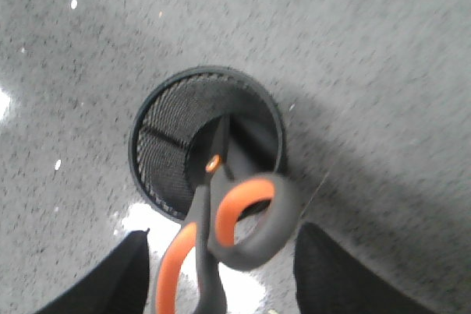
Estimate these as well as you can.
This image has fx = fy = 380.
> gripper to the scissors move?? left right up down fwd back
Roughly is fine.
0 centimetres to the left, 0 centimetres up, 4 centimetres forward
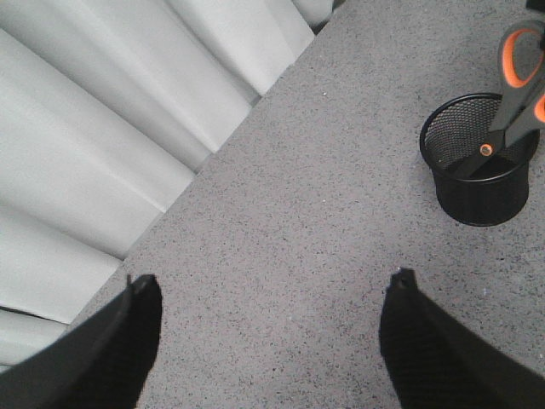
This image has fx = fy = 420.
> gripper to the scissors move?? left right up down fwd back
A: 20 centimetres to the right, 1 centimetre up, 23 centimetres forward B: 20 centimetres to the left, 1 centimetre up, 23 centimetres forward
A: 20 centimetres to the right, 1 centimetre up, 23 centimetres forward
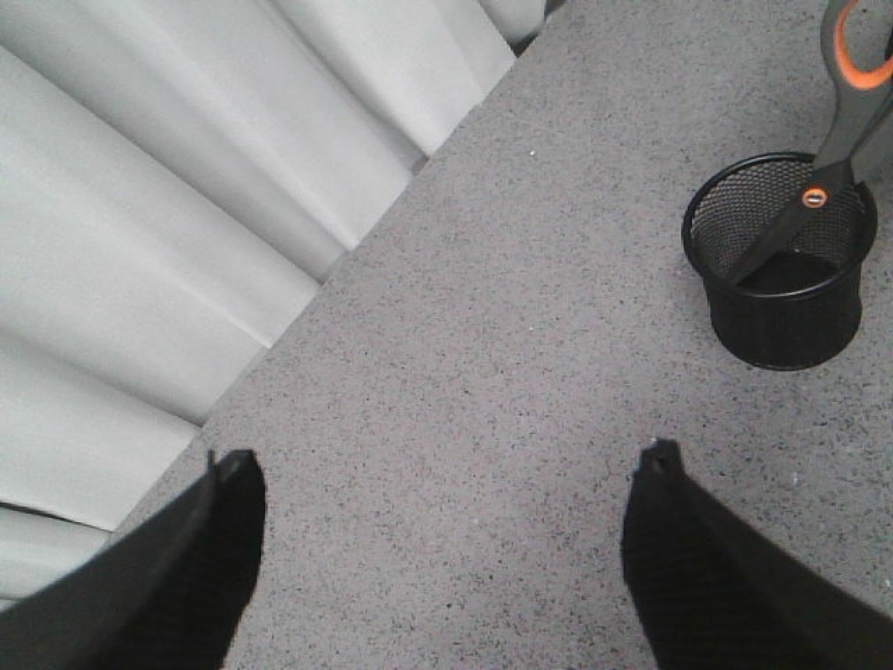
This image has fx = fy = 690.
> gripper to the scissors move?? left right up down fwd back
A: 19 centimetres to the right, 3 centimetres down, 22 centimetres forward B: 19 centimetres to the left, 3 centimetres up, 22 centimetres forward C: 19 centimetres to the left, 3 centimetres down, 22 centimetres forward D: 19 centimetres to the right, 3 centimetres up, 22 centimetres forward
D: 19 centimetres to the right, 3 centimetres up, 22 centimetres forward
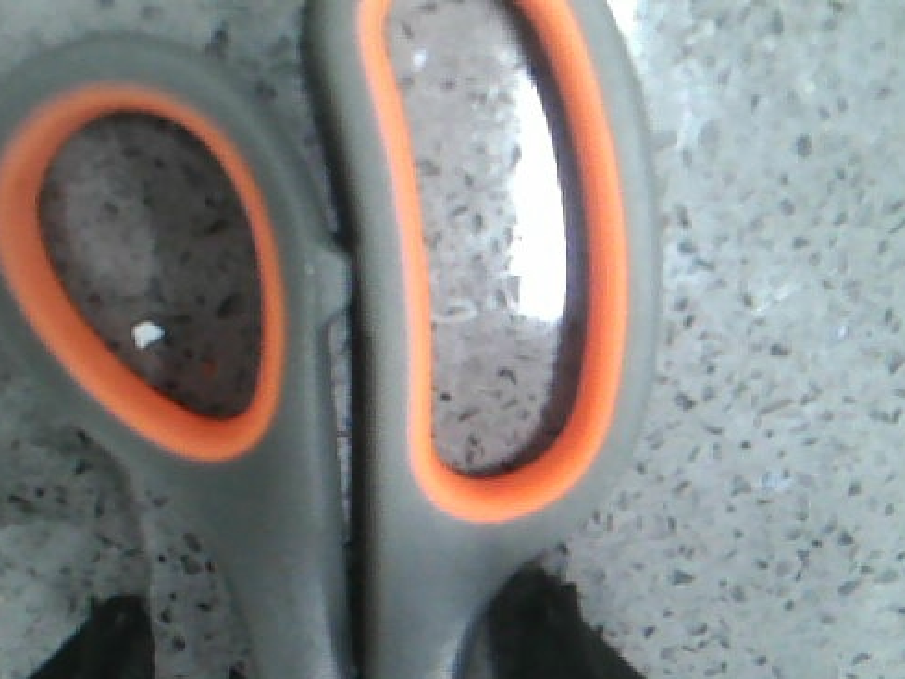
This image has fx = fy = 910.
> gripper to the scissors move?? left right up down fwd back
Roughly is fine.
1 centimetre to the right, 2 centimetres up, 0 centimetres forward
